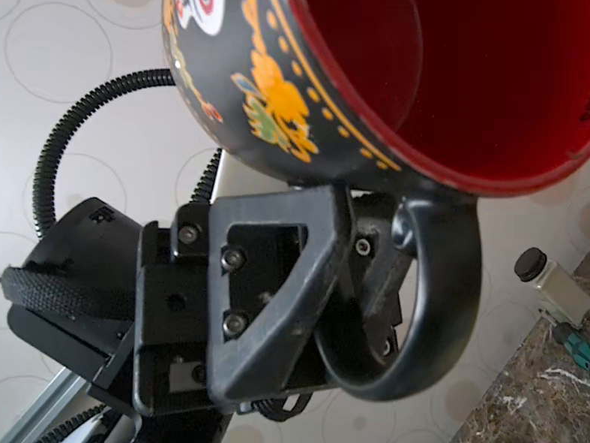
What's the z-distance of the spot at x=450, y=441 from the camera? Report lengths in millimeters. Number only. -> 664
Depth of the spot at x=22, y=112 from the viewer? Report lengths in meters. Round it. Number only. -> 0.67
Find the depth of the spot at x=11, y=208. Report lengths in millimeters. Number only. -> 678
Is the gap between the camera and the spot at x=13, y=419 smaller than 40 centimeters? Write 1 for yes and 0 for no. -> 0
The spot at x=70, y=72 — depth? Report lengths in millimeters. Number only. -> 666
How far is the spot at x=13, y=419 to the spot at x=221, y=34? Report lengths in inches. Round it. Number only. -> 28
